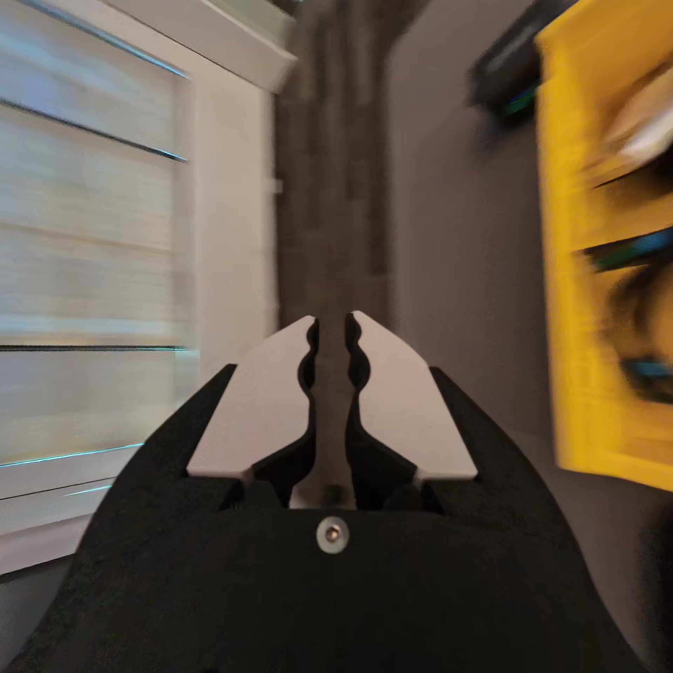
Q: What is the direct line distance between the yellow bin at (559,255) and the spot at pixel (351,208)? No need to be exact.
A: 1.7 metres
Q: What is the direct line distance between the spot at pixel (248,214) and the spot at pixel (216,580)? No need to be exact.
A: 2.9 metres
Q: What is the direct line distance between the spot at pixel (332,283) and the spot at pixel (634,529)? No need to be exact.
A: 1.8 metres
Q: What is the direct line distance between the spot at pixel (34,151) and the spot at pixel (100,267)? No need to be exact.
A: 0.8 metres
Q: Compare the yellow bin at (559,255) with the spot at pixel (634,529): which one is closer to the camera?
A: the yellow bin at (559,255)
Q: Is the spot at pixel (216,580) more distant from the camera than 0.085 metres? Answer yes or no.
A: no
